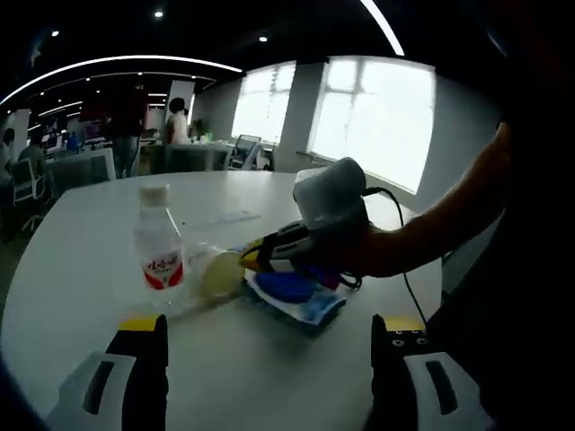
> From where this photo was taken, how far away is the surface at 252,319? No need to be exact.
25 cm
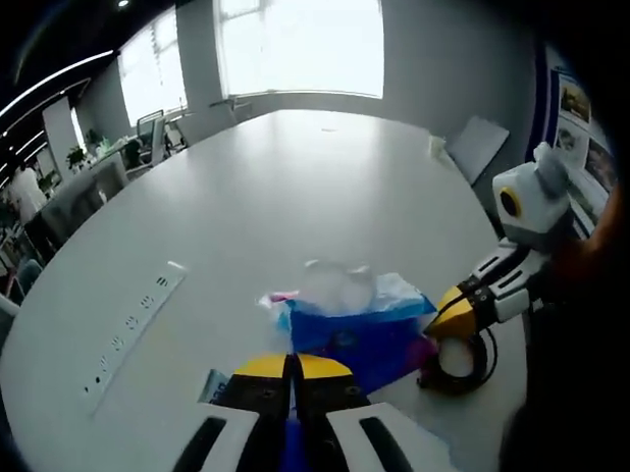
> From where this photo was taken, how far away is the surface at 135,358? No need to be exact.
19 cm
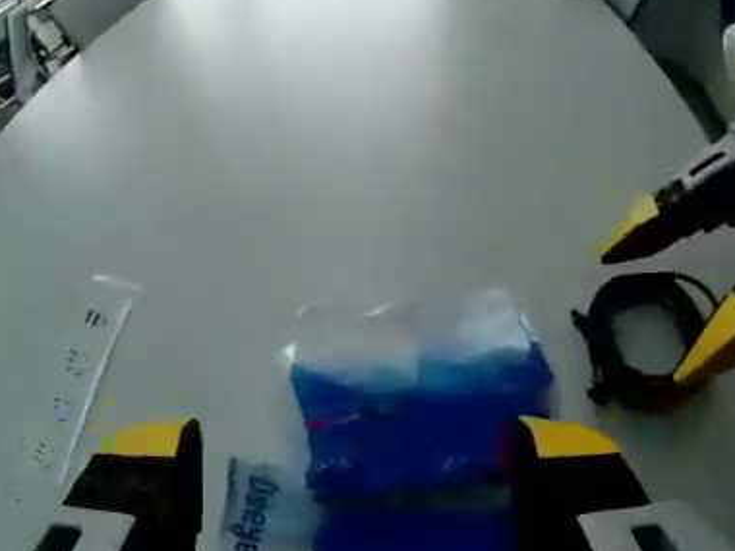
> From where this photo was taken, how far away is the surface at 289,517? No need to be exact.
21 cm
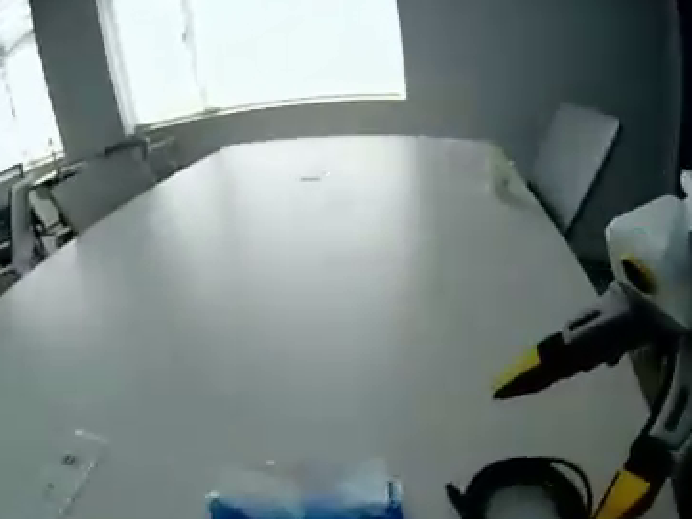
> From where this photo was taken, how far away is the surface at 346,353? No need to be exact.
44 cm
